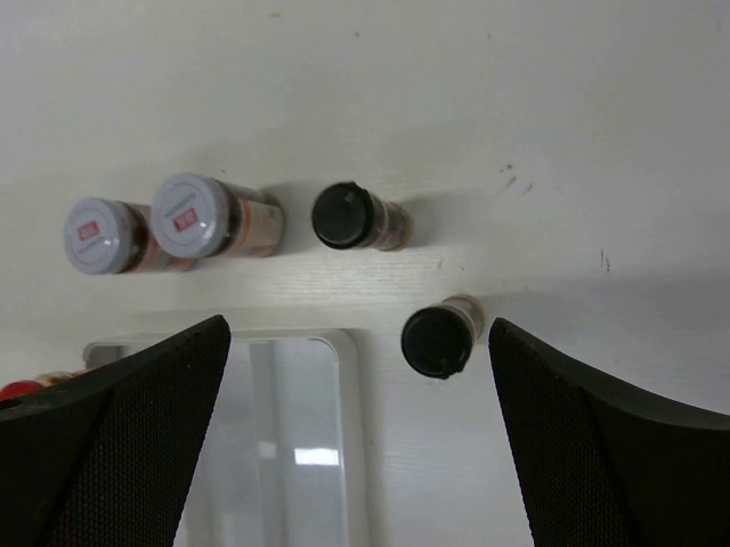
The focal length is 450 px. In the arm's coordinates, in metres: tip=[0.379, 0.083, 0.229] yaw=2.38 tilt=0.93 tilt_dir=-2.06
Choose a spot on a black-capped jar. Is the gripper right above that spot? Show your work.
Black-capped jar: pixel (439, 336)
Where the gripper would land: (432, 306)
Offset right in the picture: about 0.005 m
Offset up in the picture: about -0.016 m
Picture right, in the arm's axes = (cos(yaw), sin(yaw)) = (cos(2.38), sin(2.38)) = (-0.724, 0.690)
Picture up, in the arm's axes = (-sin(yaw), cos(yaw)) = (-0.690, -0.724)
Move = offset right * picture right + offset up * picture up = 0.005 * (-0.724, 0.690) + (-0.016) * (-0.690, -0.724) = (0.007, 0.015) m
New position = tip + move = (0.379, 0.083) + (0.007, 0.015) = (0.386, 0.098) m
Length of the move = sqrt(0.007^2 + 0.015^2) = 0.017 m
Lined up (within 0.02 m)? 0.017 < 0.02, so yes
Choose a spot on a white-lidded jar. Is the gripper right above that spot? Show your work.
White-lidded jar: pixel (107, 238)
Where the gripper would land: (432, 306)
Offset right in the picture: about -0.254 m
Offset up in the picture: about 0.045 m
Picture right, in the arm's axes = (cos(yaw), sin(yaw)) = (cos(2.38), sin(2.38)) = (-0.724, 0.690)
Picture up, in the arm's axes = (-sin(yaw), cos(yaw)) = (-0.690, -0.724)
Move = offset right * picture right + offset up * picture up = -0.254 * (-0.724, 0.690) + 0.045 * (-0.690, -0.724) = (0.153, -0.208) m
New position = tip + move = (0.379, 0.083) + (0.153, -0.208) = (0.532, -0.125) m
Length of the move = sqrt(0.153^2 + (-0.208)^2) = 0.258 m
Lined up (within 0.02 m)? 0.258 >= 0.02, so no
